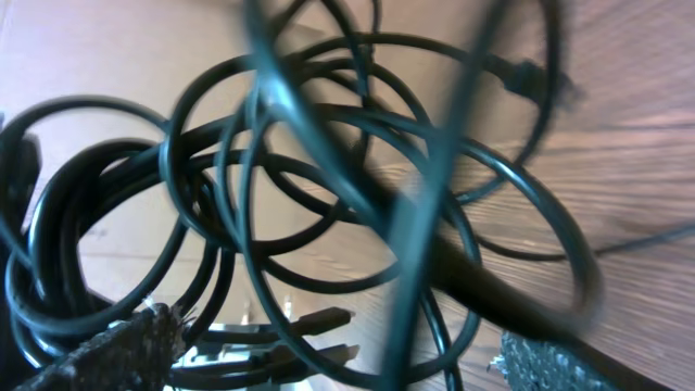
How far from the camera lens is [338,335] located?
0.599 metres

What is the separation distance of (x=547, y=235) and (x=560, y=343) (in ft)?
0.706

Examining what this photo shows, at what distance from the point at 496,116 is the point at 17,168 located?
1.071 ft

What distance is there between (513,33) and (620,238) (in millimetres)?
197

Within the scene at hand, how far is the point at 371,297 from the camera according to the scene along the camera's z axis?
0.502m

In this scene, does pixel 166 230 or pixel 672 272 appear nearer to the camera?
pixel 672 272

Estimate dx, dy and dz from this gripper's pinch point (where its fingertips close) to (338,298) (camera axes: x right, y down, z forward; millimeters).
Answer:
(-11, 147, 521)

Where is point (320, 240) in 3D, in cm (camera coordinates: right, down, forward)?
(-4.9, 9.7, 72.9)

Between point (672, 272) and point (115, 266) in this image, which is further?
point (115, 266)

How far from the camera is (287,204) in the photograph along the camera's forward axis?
35.85 inches

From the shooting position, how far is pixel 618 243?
0.708ft

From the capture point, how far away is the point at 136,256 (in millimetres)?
790

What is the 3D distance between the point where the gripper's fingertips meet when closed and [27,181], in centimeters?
9.7

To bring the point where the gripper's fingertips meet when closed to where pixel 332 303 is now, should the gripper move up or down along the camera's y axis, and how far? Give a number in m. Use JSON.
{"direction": "down", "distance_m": 0.162}

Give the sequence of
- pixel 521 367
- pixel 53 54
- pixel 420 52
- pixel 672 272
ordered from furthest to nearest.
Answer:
pixel 53 54 > pixel 420 52 > pixel 672 272 > pixel 521 367

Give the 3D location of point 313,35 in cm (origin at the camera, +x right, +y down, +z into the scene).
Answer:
(-8.3, -41.7, 92.8)

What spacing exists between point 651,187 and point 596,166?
0.035 meters

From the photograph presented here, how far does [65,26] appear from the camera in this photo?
29.42 inches

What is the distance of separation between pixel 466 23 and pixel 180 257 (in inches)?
29.97

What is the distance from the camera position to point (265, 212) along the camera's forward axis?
0.893 m

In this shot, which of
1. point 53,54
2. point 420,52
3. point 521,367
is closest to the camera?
point 521,367

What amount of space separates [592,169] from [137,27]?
36.33 inches

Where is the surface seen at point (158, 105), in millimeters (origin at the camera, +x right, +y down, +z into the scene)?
(-431, -202, 810)

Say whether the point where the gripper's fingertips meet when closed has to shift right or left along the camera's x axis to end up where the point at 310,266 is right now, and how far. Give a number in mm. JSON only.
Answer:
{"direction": "left", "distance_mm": 76}

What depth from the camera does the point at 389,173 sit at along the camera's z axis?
0.493m

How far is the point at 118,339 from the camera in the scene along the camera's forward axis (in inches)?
2.80

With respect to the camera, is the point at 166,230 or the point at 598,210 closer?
the point at 598,210
